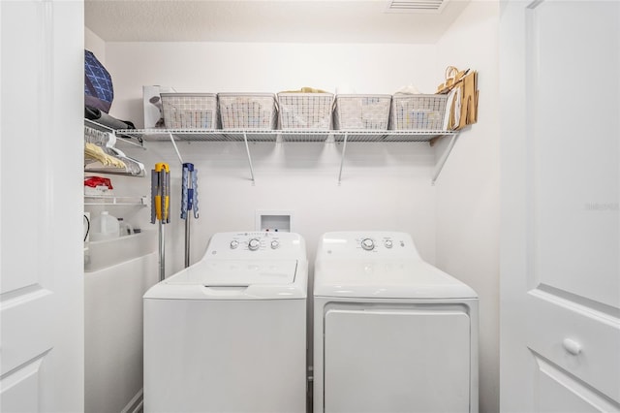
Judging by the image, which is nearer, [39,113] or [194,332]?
[39,113]

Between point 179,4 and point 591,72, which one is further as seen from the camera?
point 179,4

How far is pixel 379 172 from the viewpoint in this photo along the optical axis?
200 centimetres

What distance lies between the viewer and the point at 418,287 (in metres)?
1.14

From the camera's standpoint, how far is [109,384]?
138 centimetres

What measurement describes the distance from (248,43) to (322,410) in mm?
2275

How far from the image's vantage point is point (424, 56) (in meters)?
1.98

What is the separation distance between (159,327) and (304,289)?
0.62 meters

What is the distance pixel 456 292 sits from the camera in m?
1.13

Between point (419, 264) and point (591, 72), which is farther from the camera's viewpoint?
point (419, 264)

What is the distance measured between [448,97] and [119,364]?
8.04ft

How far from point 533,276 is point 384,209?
121cm

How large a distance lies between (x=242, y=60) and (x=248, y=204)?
1.05 m

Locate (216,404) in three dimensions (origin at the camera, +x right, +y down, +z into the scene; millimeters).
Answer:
(-382, 810, 1101)

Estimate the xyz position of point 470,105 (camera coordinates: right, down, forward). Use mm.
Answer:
(900, -569, 1513)

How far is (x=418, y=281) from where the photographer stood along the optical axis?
120 centimetres

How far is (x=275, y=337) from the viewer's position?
3.67ft

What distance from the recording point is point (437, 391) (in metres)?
1.10

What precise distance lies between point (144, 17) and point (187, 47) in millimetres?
310

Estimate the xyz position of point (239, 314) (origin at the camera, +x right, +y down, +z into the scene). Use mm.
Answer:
(-291, 448, 1117)

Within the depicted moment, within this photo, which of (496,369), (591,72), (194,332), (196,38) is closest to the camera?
(591,72)

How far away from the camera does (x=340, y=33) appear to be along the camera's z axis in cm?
185

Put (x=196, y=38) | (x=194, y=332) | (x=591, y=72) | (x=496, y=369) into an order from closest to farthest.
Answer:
(x=591, y=72) → (x=194, y=332) → (x=496, y=369) → (x=196, y=38)
